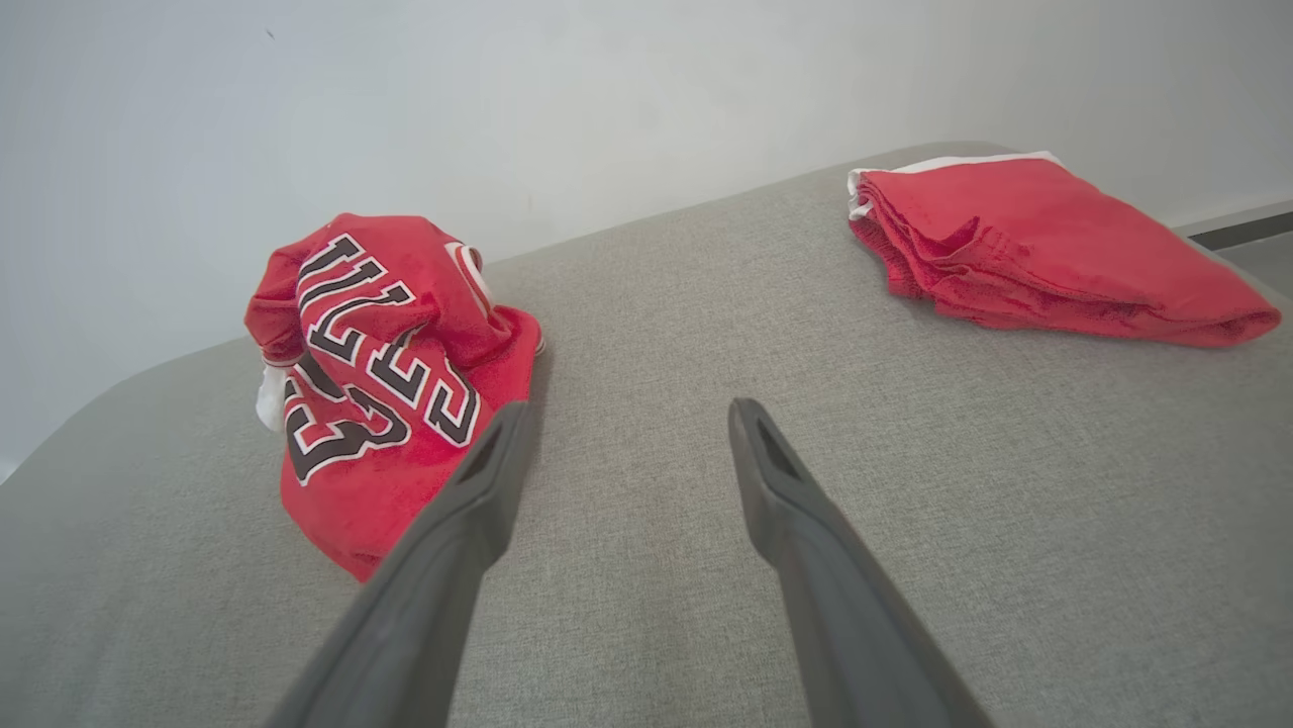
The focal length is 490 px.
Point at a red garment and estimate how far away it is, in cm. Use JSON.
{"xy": [406, 355], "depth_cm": 22.8}
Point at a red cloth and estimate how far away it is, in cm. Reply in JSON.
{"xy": [1003, 241], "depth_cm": 22.0}
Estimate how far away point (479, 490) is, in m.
0.083
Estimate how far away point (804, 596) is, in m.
0.069
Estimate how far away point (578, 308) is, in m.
0.358
